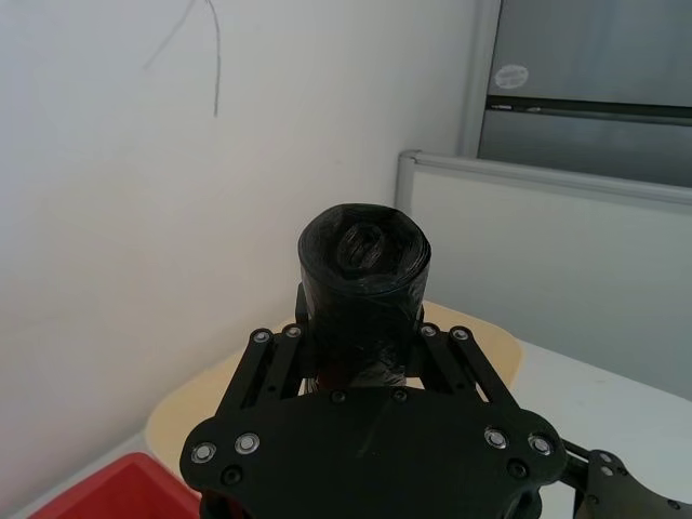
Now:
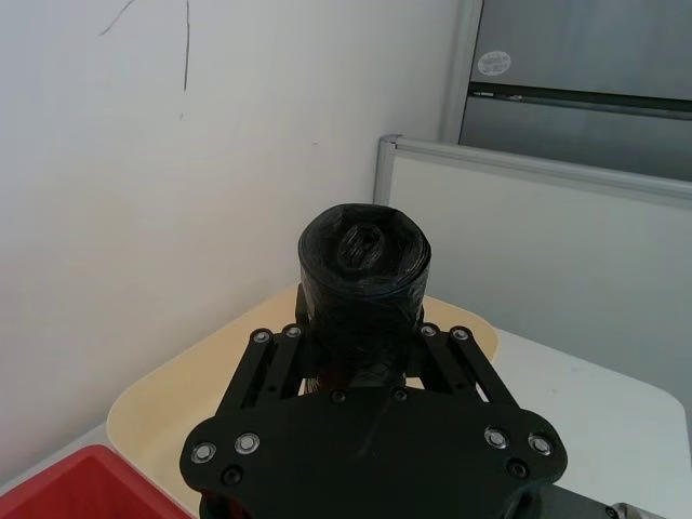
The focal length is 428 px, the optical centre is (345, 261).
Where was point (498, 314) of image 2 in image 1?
[521, 325]
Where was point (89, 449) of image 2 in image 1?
[131, 456]
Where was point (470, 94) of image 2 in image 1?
[488, 107]
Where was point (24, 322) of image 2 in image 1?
[70, 337]
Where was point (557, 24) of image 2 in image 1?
[573, 37]
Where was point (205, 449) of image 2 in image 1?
on the gripper
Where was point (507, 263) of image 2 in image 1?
[528, 274]
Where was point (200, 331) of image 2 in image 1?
[229, 344]
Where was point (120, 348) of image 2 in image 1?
[155, 361]
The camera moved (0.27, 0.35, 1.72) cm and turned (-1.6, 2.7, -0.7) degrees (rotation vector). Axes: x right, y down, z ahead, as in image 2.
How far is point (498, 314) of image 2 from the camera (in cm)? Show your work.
Same point in image 1: (521, 325)
Lens distortion: small
Without the rotation = (521, 325) rotated by (1.6, -2.7, 0.7) degrees = (497, 314)
Shift in x = 497 - 498 = -1 px, too small to triangulate
Estimated depth: about 76.3 cm
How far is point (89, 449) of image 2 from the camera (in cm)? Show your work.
Same point in image 1: (131, 456)
Lens distortion: small
Without the rotation = (131, 456) rotated by (1.6, -2.7, 0.7) degrees = (106, 444)
Shift in x = 106 - 89 = 17 px
Pixels from centre = 106 - 345 = -239 px
Depth = (focal length * move right - pixels from centre * move ahead) / shift = (428 * 0.27 - (-239) * 1.72) / 17 = (115.56 - (-411.08)) / 17 = 526.64 / 17 = 31.0 cm
